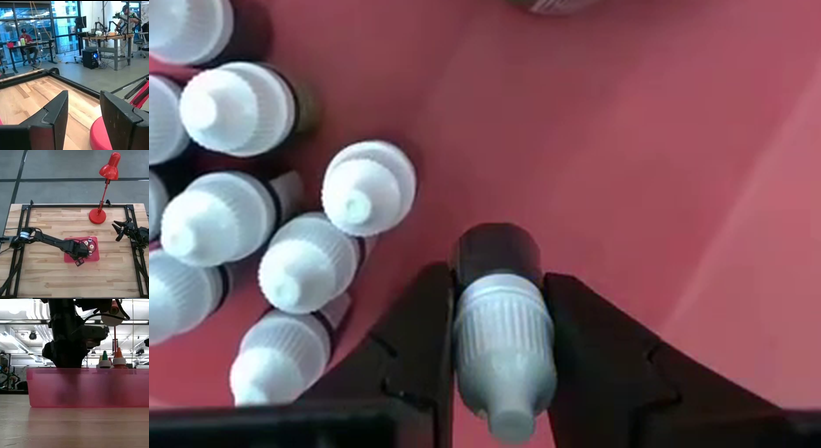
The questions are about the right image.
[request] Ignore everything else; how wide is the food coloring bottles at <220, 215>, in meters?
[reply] 0.019 meters
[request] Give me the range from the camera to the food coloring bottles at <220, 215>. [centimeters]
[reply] 11.3 centimeters
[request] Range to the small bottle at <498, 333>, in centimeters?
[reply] 8.0 centimeters
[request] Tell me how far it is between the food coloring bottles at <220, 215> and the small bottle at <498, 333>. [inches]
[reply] 2.5 inches
